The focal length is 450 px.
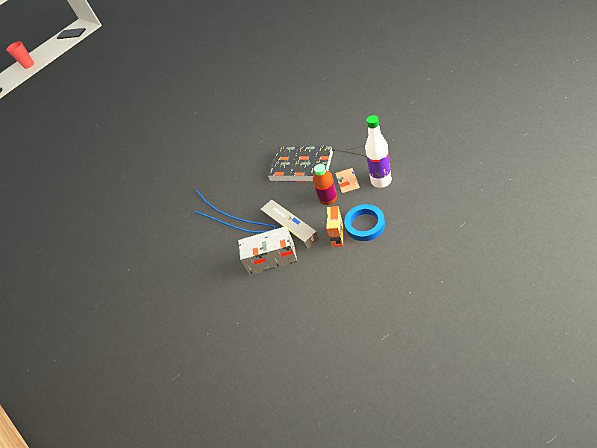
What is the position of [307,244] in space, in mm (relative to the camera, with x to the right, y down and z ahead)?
(23, 56, 1228)

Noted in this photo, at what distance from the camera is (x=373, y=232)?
3.923 ft

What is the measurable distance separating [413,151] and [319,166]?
0.319 meters

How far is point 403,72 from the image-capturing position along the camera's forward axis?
160.1cm

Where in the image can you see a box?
(267, 251)

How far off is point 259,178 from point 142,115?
69.2cm

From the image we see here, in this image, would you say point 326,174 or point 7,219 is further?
point 7,219

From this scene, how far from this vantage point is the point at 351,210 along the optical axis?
4.121 feet

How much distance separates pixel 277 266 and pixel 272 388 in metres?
0.324

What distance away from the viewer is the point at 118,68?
2117 millimetres

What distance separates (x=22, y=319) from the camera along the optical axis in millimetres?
1335

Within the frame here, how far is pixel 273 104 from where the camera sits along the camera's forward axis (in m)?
1.668

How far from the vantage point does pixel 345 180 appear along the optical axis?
4.464ft

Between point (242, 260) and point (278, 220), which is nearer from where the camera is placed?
point (242, 260)

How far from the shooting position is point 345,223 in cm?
123.5

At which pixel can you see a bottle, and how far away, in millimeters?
(377, 154), 1209 millimeters

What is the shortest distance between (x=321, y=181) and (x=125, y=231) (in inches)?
26.19

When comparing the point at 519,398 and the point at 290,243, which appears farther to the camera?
the point at 290,243

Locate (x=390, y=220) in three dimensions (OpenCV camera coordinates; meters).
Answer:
(0.251, -0.009, 1.235)
